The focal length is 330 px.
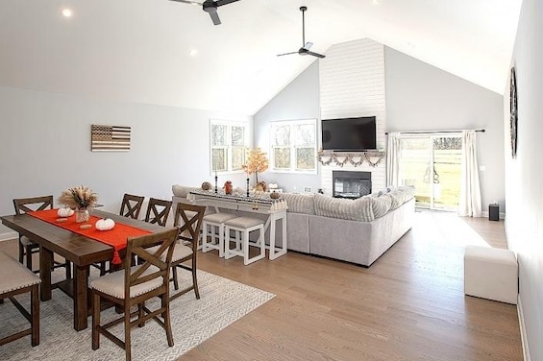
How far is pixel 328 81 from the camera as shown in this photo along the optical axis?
9.87 meters

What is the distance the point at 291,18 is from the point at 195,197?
15.0ft

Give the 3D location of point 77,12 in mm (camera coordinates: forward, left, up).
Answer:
(5067, 2998, 2605)

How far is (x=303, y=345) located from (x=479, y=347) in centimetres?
144

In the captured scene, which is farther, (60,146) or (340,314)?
(60,146)

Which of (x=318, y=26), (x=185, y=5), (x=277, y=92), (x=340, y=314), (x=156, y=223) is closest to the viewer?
(x=340, y=314)

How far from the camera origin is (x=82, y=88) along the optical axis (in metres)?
6.62

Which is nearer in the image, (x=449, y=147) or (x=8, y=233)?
(x=8, y=233)

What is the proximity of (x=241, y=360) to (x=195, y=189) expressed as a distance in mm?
3861

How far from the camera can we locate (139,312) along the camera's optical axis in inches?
116

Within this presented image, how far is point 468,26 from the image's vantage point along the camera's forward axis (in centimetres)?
366

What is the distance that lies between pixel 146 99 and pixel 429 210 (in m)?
7.53

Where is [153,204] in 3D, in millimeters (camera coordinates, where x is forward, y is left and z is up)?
(4164, 1482, -293)

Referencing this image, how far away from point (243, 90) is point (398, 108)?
170 inches

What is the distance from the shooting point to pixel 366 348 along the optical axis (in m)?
2.74

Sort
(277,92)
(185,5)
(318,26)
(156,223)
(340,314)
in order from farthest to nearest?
(277,92) > (318,26) > (185,5) > (156,223) > (340,314)

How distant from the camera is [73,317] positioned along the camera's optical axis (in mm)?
3230

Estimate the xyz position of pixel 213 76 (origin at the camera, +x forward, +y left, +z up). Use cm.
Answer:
(825, 145, 261)

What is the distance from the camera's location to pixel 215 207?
5.68m

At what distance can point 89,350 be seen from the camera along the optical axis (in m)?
2.71

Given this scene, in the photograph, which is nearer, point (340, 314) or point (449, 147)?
point (340, 314)

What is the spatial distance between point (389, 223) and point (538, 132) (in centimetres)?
330

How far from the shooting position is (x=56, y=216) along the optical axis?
3.90 m
